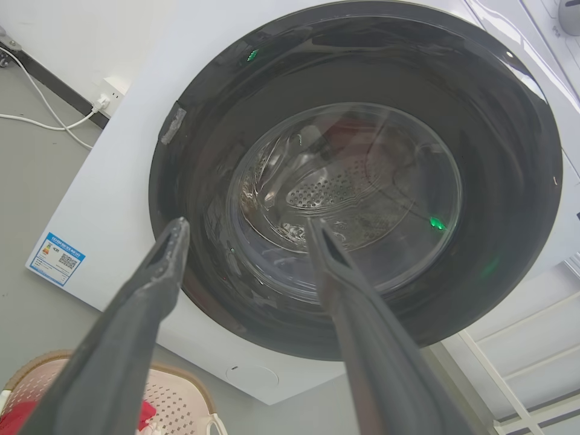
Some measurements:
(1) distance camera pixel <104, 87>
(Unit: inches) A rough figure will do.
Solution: approximately 36 inches
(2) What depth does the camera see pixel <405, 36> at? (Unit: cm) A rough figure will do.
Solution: approximately 30 centimetres
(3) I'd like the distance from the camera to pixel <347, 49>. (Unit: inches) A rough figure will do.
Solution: approximately 12 inches
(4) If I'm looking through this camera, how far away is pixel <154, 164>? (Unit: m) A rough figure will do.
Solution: approximately 0.35 metres
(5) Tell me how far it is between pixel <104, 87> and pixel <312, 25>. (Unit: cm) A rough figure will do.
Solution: approximately 94 centimetres
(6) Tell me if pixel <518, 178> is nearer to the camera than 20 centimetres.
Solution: no
